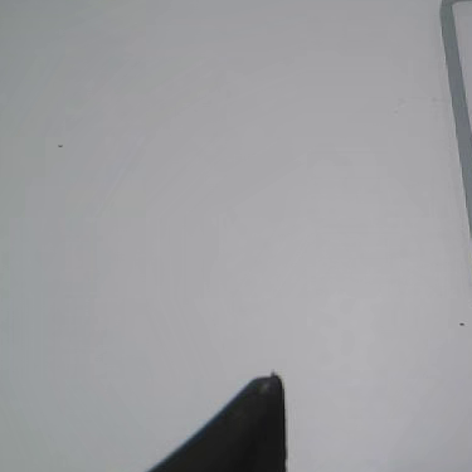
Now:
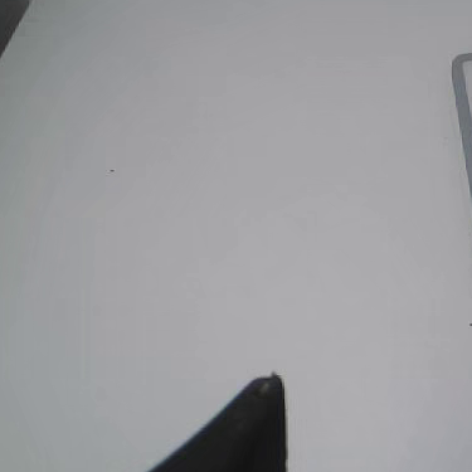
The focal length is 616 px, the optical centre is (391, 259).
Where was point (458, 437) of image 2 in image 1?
[448, 452]
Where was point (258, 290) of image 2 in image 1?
[230, 287]
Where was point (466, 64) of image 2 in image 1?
[457, 6]
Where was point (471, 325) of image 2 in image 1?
[463, 323]
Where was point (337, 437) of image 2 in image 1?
[321, 454]
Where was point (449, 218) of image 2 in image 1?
[438, 199]
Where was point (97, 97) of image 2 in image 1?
[38, 51]
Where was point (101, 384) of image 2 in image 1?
[67, 398]
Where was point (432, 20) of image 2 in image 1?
out of view
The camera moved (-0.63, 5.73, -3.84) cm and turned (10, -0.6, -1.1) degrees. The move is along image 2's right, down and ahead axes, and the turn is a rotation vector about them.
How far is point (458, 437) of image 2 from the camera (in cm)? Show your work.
Match in image 1: (448, 452)
Lens distortion: small
Corrected for the turn = (448, 452) rotated by (-10, 0.6, 1.1) degrees = (454, 580)
Parallax in y = 580 - 437 = 143 px
Pixels from centre = 580 - 259 = 321 px
Depth = (focal length × move down - pixels from centre × move ahead) / parallax = (616 × 5.73 - 321 × (-3.84)) / 143 = (3529.68 - (-1232.64)) / 143 = 4762.32 / 143 = 33.3 cm
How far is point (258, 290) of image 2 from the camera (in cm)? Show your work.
Match in image 1: (230, 287)
Lens distortion: small
Corrected for the turn = (230, 287) rotated by (-10, 0.6, 1.1) degrees = (232, 393)
Parallax in y = 393 - 290 = 103 px
Pixels from centre = 393 - 259 = 134 px
Depth = (focal length × move down - pixels from centre × move ahead) / parallax = (616 × 5.73 - 134 × (-3.84)) / 103 = (3529.68 - (-514.56)) / 103 = 4044.24 / 103 = 39.3 cm
